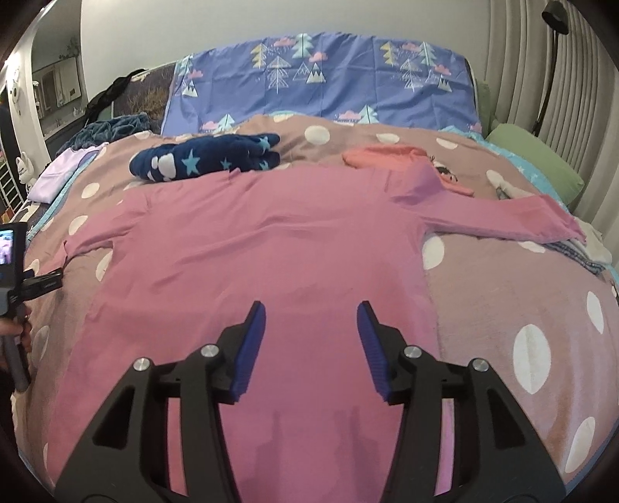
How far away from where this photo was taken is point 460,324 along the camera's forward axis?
176mm

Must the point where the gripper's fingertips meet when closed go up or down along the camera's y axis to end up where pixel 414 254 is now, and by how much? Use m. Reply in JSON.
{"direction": "up", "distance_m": 0.026}

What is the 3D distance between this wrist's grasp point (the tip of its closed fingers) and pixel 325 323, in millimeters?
67

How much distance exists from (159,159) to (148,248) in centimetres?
32.2

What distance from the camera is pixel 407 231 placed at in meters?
0.254

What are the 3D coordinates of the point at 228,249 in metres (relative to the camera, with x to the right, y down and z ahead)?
(-0.091, 0.006, 0.260)

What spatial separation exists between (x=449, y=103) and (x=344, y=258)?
1.099m

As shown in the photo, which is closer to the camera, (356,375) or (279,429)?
(279,429)

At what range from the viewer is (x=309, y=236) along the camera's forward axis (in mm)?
265

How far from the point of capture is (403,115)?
865mm

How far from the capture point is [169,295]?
21.6 cm

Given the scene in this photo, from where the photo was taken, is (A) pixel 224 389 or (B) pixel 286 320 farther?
(B) pixel 286 320

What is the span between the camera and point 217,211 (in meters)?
0.315

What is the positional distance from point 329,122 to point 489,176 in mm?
497

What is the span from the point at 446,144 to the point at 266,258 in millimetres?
666

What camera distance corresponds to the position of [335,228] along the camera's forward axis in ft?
0.888

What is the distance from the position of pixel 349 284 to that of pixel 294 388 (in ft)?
0.345

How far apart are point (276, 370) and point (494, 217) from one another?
1.167 feet

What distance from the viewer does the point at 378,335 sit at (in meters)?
0.082

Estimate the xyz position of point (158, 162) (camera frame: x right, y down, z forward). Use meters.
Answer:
(-0.364, -0.198, 0.465)

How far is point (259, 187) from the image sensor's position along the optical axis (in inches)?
14.04

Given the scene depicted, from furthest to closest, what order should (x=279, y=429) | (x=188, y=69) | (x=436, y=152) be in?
(x=188, y=69)
(x=436, y=152)
(x=279, y=429)

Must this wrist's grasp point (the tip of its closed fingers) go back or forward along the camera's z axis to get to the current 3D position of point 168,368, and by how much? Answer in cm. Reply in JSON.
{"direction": "back", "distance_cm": 6.4}

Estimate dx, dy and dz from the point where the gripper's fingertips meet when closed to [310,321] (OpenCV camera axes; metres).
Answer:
(0.000, 0.028, 0.062)

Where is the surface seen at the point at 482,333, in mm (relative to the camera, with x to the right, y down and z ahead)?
(159, 82, 163)

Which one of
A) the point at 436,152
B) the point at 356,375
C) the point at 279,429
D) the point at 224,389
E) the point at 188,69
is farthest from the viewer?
the point at 188,69

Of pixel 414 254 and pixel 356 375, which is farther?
pixel 414 254
